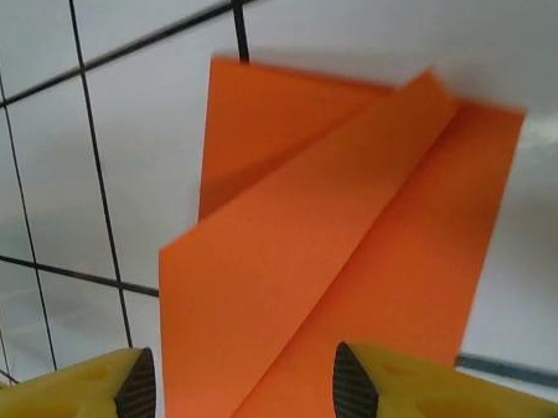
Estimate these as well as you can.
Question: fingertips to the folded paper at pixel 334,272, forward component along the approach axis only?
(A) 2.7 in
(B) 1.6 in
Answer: (B)

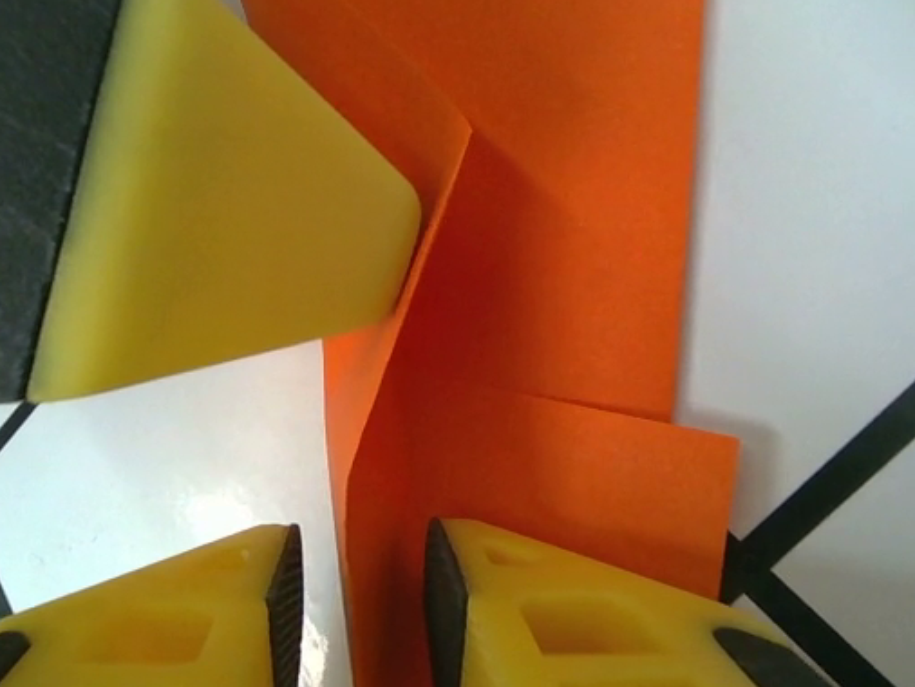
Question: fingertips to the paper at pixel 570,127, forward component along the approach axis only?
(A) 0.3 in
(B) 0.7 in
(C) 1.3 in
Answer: (C)

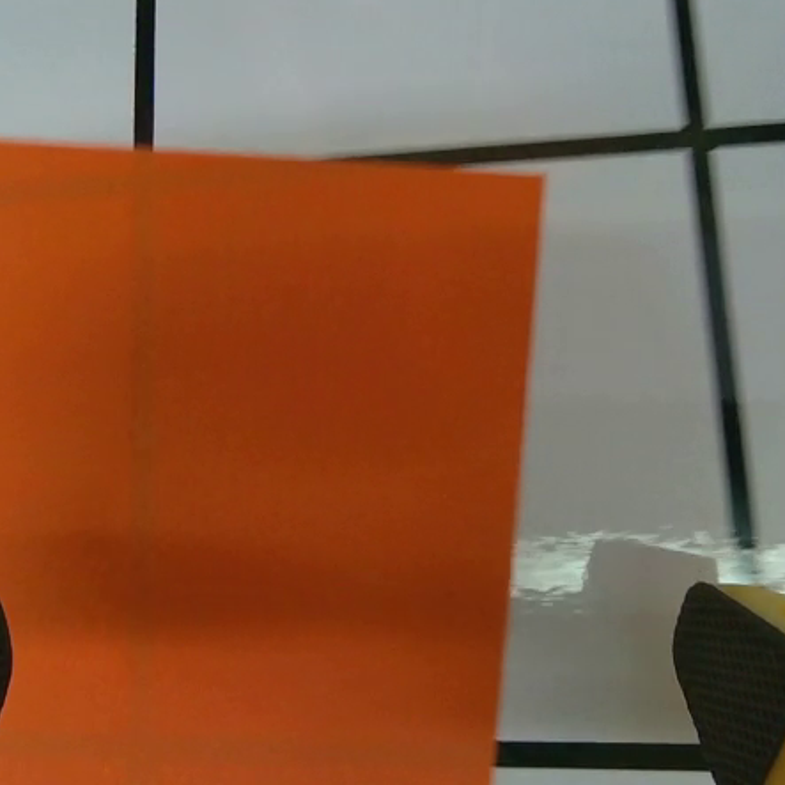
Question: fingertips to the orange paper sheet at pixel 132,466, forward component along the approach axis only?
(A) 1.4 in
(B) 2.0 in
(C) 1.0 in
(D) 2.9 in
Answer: (A)

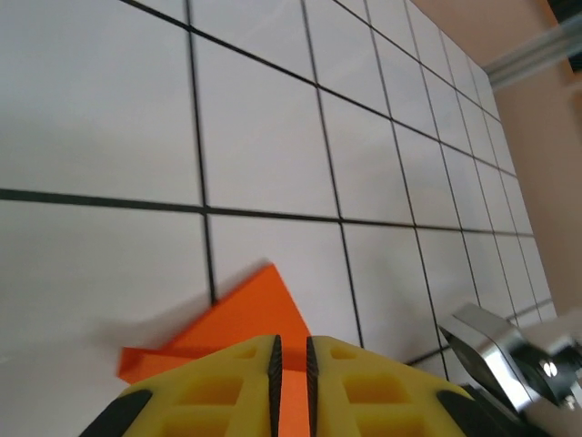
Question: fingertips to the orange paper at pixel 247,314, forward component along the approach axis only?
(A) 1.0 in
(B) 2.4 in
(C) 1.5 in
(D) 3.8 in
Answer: (B)

